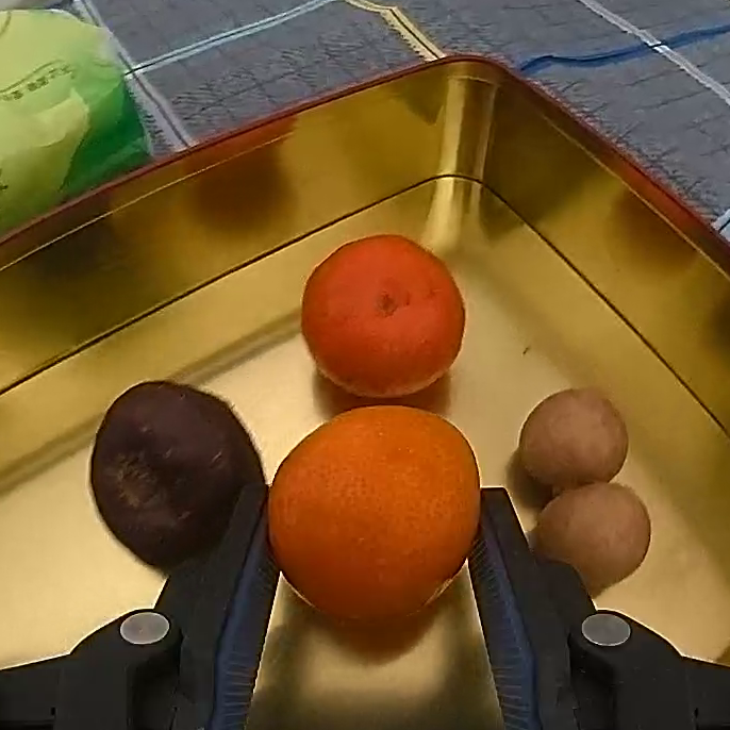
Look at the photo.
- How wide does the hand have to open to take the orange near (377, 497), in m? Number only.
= 0.036
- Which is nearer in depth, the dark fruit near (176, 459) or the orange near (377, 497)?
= orange
